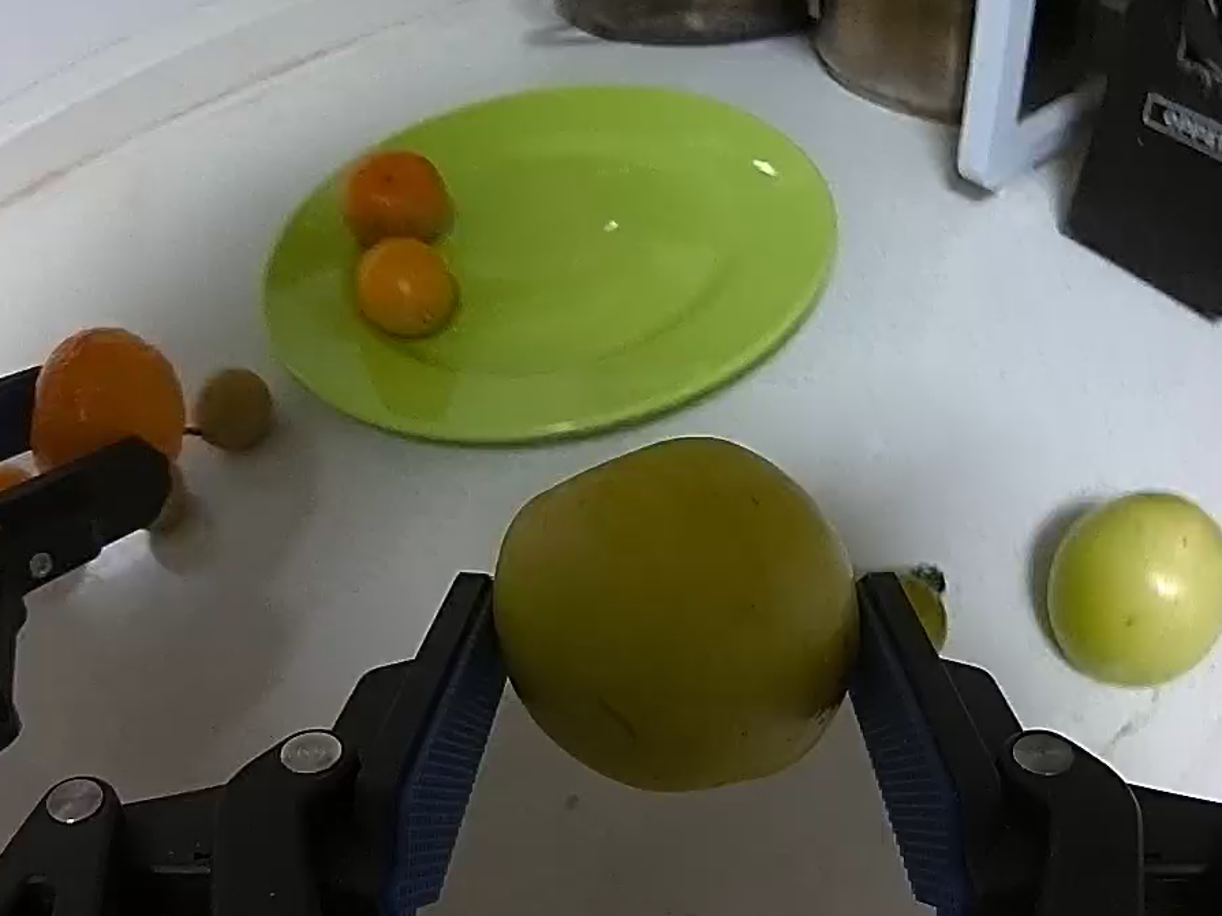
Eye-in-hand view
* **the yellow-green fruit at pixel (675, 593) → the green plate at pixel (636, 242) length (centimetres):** 24.0
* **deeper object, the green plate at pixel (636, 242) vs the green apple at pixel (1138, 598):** green plate
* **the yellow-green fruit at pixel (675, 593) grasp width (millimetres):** 45
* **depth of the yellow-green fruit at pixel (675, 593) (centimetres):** 9.5
